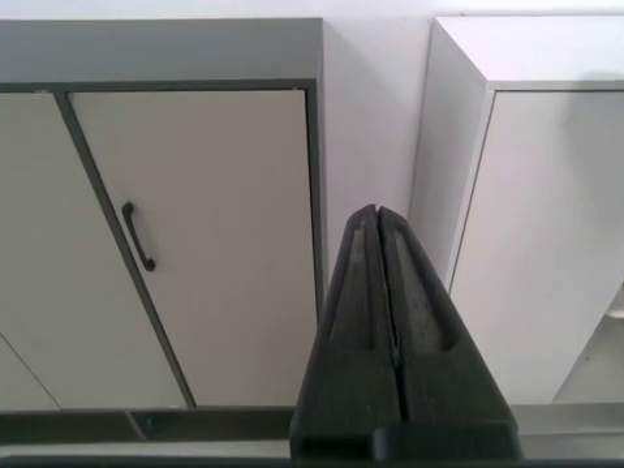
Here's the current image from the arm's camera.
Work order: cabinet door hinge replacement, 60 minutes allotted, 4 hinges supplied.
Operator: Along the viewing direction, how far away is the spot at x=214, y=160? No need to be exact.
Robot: The spot at x=214, y=160 sits 0.44 meters from the camera.
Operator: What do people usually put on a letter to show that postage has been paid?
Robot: A postage stamp
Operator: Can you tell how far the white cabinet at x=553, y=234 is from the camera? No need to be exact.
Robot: In this image, the depth of the white cabinet at x=553, y=234 is roughly 0.47 meters.
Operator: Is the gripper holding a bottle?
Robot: No, the gripper isn't holding a bottle.
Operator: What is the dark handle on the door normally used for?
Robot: Pulling the door open or shut
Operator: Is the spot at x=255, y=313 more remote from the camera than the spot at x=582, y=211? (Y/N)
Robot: Y.
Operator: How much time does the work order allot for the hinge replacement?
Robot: The work order allots 60 minutes for it.
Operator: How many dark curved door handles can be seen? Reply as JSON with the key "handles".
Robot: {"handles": 1}
